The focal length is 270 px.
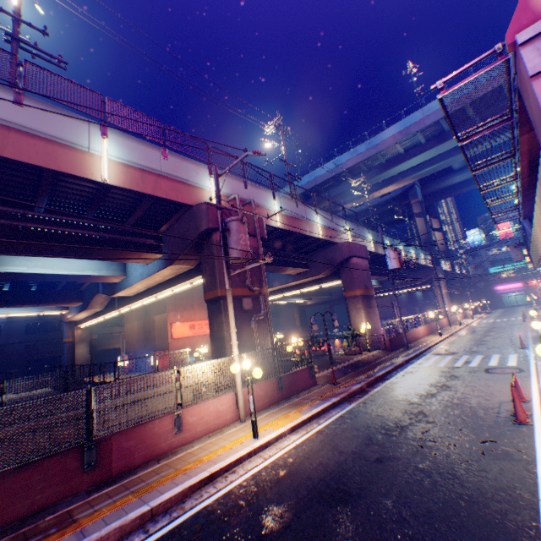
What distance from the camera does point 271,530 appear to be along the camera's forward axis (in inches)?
179

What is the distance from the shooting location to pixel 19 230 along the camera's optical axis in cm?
1089

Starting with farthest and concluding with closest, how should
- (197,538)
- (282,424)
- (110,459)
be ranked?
(282,424), (110,459), (197,538)

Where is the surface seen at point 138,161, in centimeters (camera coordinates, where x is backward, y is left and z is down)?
(-1155, 565, -467)

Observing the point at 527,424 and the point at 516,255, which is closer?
the point at 527,424

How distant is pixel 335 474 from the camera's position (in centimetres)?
589

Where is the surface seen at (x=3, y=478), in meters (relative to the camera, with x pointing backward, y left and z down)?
(-5.41, 5.33, 4.15)

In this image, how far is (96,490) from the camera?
20.2 feet

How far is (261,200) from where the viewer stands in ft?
55.8

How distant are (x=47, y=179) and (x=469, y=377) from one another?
18.5m

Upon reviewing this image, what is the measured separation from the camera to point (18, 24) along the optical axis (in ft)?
32.9

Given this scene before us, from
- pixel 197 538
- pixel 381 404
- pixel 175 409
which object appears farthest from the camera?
pixel 381 404

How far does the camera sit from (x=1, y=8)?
9648 millimetres

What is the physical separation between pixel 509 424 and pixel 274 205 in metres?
14.9

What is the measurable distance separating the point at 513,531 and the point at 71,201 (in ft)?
51.3

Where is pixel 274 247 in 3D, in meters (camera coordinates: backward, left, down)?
(-21.30, -0.30, -1.83)

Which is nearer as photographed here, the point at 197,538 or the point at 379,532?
the point at 379,532

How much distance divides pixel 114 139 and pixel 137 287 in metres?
10.6

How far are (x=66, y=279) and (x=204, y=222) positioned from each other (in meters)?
11.4

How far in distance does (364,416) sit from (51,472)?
335 inches

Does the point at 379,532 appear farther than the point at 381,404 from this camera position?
No

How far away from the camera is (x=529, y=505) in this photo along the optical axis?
4.30 m

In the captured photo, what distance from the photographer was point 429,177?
5056 centimetres
